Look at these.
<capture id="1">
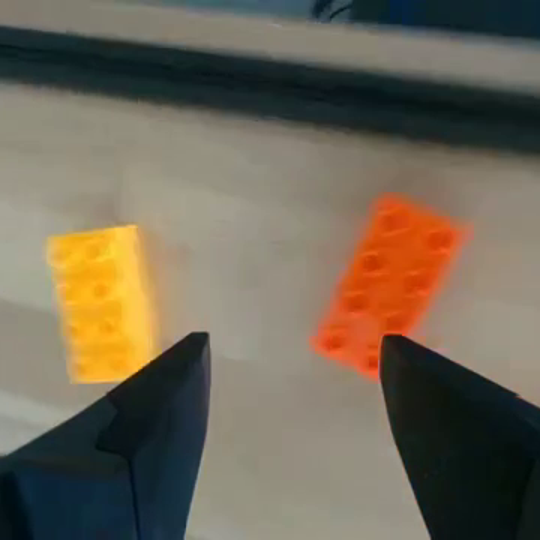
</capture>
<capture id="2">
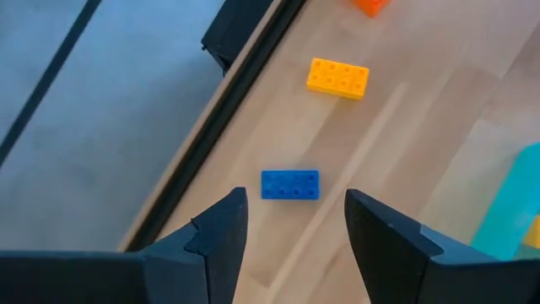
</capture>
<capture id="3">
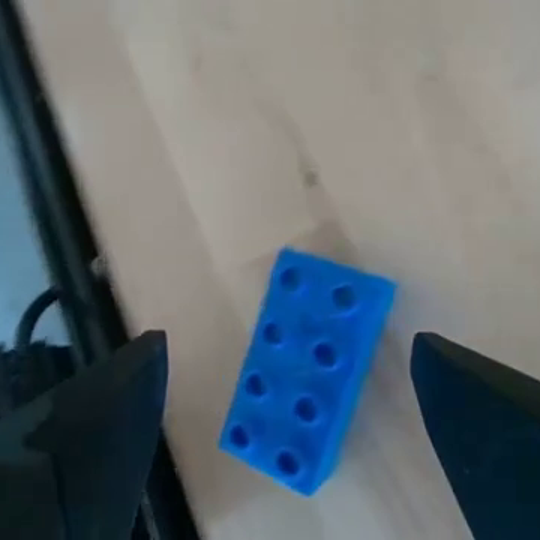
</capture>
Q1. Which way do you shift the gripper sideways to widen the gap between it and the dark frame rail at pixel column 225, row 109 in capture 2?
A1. Right.

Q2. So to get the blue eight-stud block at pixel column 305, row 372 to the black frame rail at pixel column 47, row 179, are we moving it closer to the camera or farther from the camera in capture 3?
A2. Farther.

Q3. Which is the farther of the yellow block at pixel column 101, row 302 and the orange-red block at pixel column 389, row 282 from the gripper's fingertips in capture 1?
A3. The yellow block.

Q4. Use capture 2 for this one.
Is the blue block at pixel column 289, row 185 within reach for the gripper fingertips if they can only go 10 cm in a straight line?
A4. No.

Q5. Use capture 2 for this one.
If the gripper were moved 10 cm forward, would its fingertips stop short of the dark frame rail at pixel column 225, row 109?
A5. Yes.

